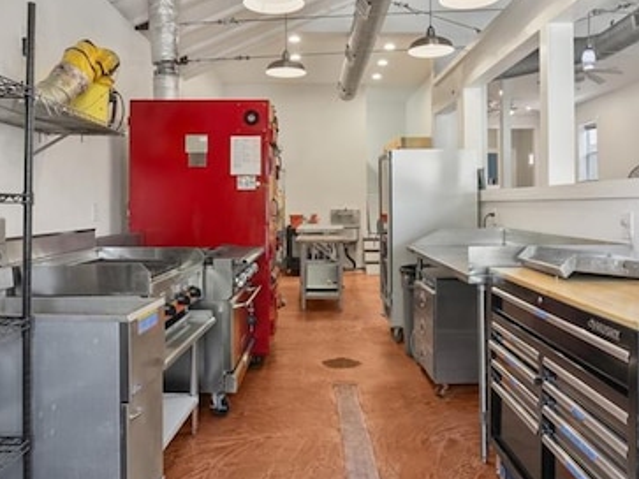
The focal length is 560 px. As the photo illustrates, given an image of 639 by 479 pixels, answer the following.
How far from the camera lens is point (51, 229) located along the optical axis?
343 cm

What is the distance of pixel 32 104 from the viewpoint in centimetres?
187

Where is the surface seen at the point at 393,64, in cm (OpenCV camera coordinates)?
(118, -280, 883)

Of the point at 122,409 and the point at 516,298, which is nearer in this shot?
the point at 122,409

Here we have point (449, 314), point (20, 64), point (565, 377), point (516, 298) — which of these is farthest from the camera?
point (449, 314)

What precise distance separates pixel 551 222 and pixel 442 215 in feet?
4.58

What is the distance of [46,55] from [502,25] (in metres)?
3.63

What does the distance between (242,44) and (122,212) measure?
326 cm

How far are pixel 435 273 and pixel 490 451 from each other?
139 centimetres

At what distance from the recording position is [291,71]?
20.2ft

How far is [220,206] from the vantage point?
4320mm

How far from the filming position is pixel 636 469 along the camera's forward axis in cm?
142

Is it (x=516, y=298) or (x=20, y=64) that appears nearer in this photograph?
(x=516, y=298)

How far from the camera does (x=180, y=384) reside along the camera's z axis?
3.15 meters

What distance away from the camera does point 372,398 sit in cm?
374

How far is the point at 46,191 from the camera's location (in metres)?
3.37

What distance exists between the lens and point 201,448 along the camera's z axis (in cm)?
301

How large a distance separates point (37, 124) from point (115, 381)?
1.78 m

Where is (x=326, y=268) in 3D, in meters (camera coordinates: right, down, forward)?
(0.09, 0.36, 7.13)

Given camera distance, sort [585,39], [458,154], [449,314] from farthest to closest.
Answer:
1. [585,39]
2. [458,154]
3. [449,314]

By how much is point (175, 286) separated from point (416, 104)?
27.4 ft

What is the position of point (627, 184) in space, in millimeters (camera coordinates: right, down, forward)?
(1595, -288, 2856)
